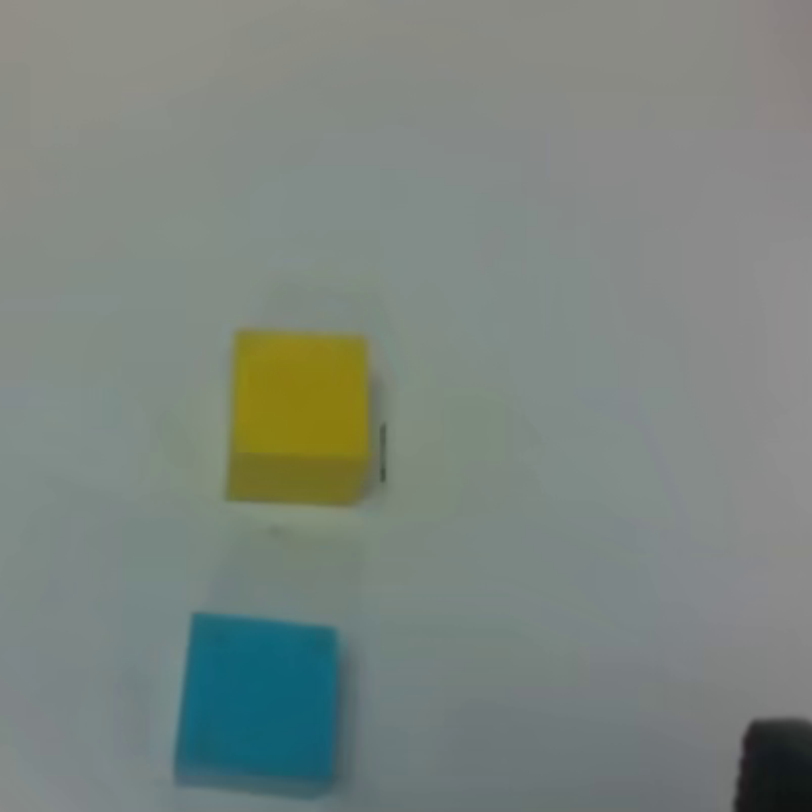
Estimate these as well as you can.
The range from the camera to the blue cube at (255,699) is 305 mm.
The yellow cube at (301,415) is approximately 40 mm in width.
The distance from the camera to the yellow cube at (301,415) is 335 mm.
